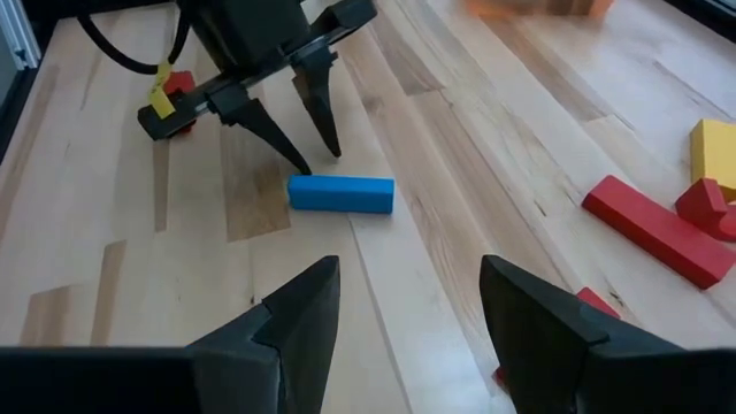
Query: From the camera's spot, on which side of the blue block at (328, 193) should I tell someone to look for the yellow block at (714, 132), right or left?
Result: right
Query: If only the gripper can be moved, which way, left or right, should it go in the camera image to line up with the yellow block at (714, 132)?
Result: right
